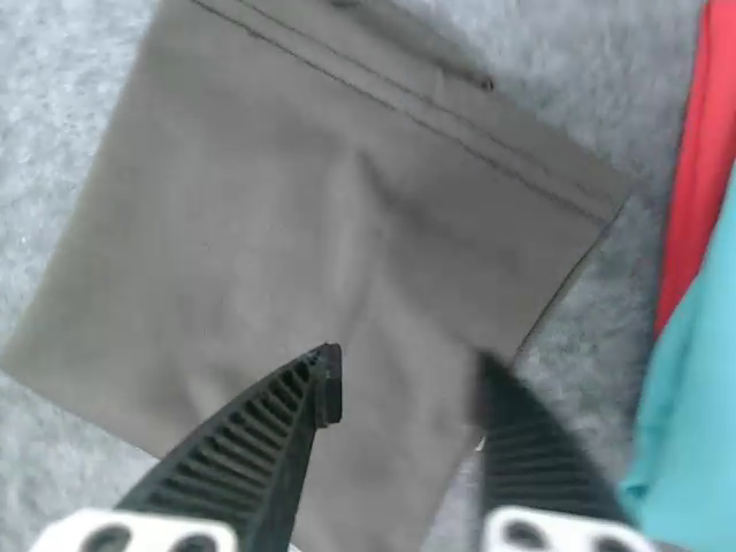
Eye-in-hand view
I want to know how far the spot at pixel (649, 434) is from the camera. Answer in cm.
The estimated depth of the spot at pixel (649, 434) from the camera is 15.7 cm.
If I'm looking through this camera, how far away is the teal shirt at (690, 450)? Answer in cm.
The teal shirt at (690, 450) has a depth from the camera of 14.3 cm.
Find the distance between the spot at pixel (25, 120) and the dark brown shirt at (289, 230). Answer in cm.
Straight-line distance, the spot at pixel (25, 120) to the dark brown shirt at (289, 230): 11.3 cm.
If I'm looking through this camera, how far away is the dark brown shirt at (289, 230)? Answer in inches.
The distance from the camera to the dark brown shirt at (289, 230) is 7.7 in.
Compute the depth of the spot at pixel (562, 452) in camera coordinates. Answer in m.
Measured from the camera, the spot at pixel (562, 452) is 0.092 m away.
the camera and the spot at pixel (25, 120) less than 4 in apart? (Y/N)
N
